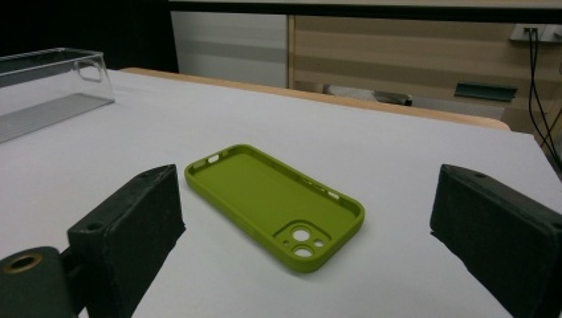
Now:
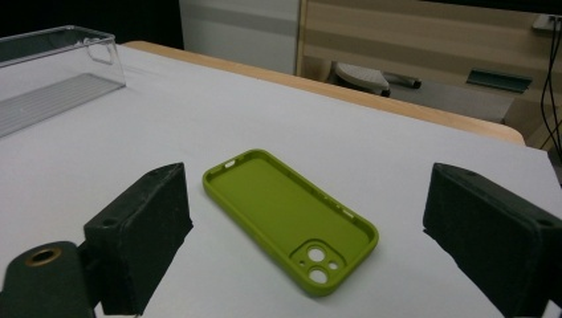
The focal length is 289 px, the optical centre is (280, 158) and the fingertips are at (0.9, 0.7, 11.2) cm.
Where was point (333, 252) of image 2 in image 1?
[318, 231]
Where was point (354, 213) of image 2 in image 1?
[339, 193]
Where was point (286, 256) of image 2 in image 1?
[270, 235]
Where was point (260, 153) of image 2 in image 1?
[245, 147]
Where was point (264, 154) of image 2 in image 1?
[249, 149]
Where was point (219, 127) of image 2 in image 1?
[205, 130]
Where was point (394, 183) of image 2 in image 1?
[382, 169]
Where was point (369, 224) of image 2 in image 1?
[354, 202]
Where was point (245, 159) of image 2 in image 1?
[230, 154]
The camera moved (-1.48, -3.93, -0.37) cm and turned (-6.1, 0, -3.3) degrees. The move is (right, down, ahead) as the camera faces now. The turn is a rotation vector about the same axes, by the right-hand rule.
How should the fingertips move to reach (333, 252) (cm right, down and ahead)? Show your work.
In image 1: (318, 231)
Lens distortion: small
Corrected for the turn = (318, 231) rotated by (6.1, 0, 3.3) degrees = (314, 201)
Parallax in y = 201 - 252 = -51 px
Pixels from centre = 201 - 158 = 43 px
Depth = (focal length · move down - pixels from centre · move ahead) / parallax = (289 · (-3.93) - 43 · (-0.37)) / (-51) = (-1135.77 - (-15.91)) / (-51) = -1119.86 / (-51) = 22.0 cm
Right of the camera = (x - centre x) · depth / focal length = (333 - 280) · 22.0 / 289 = 4.0 cm
Down from the camera = (y - centre y) · depth / focal length = (252 - 158) · 22.0 / 289 = 7.2 cm
From the fingertips = (right, down, depth) - fingertips = (4.0, 7.2, 22.0) - (0.9, 0.7, 11.2) = (3.1, 6.5, 10.8) cm
Between the fingers? no
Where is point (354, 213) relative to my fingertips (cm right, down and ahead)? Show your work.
In image 1: (339, 193)
Lens distortion: small
Corrected for the turn = (339, 193) rotated by (6.1, 0, 3.3) degrees = (337, 165)
Parallax in y = 165 - 213 = -48 px
Pixels from centre = 165 - 158 = 7 px
Depth = (focal length · move down - pixels from centre · move ahead) / parallax = (289 · (-3.93) - 7 · (-0.37)) / (-48) = (-1135.77 - (-2.59)) / (-48) = -1133.18 / (-48) = 23.6 cm
Right of the camera = (x - centre x) · depth / focal length = (354 - 280) · 23.6 / 289 = 6.0 cm
Down from the camera = (y - centre y) · depth / focal length = (213 - 158) · 23.6 / 289 = 4.5 cm
From the fingertips = (right, down, depth) - fingertips = (6.0, 4.5, 23.6) - (0.9, 0.7, 11.2) = (5.1, 3.8, 12.4) cm
Between the fingers? no
